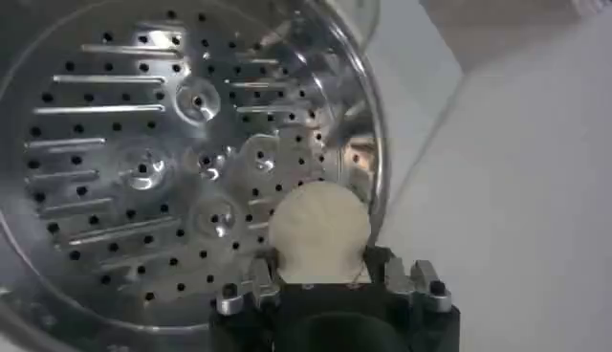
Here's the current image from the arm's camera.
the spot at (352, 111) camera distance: 12.1 inches
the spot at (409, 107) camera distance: 23.8 inches
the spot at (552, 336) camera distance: 11.5 inches
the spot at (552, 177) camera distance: 15.6 inches
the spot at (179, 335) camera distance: 10.3 inches
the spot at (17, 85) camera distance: 8.5 inches
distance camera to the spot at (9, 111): 8.4 inches
